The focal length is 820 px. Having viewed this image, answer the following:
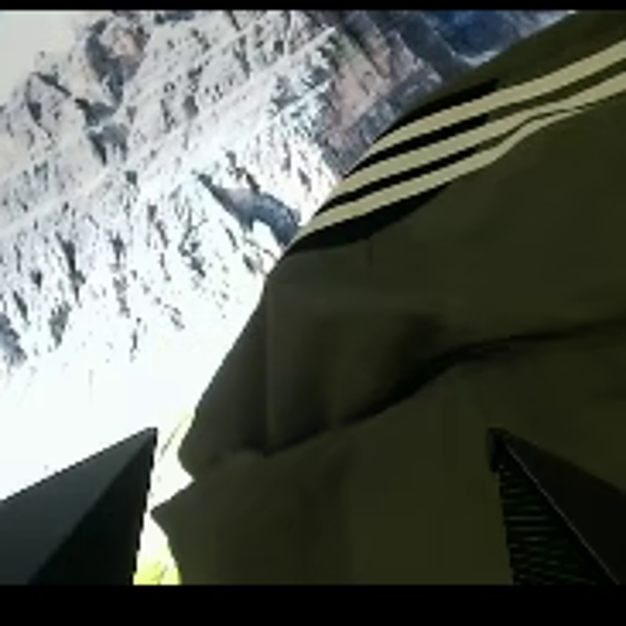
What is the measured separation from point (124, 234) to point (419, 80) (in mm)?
247

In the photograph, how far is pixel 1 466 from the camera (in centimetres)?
59.8

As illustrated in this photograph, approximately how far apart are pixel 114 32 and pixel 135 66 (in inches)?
1.69

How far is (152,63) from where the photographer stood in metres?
0.67

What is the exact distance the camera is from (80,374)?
0.60 m

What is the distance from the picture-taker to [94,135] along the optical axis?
0.66 metres

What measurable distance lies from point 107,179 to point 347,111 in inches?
7.76

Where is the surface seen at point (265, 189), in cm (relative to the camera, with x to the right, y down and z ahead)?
(-3.5, -9.0, 60.1)

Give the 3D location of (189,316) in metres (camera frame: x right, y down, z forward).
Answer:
(-0.089, 0.002, 0.590)

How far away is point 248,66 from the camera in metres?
0.64

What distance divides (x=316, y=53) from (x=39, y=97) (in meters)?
0.24

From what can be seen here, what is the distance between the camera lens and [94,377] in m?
0.60

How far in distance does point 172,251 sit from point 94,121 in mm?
145

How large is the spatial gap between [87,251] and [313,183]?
0.608 ft

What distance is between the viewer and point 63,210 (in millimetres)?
649

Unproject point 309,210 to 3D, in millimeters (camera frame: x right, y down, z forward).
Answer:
(-2, -73, 585)

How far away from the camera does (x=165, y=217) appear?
24.41 inches

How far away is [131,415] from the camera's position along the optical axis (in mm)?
580
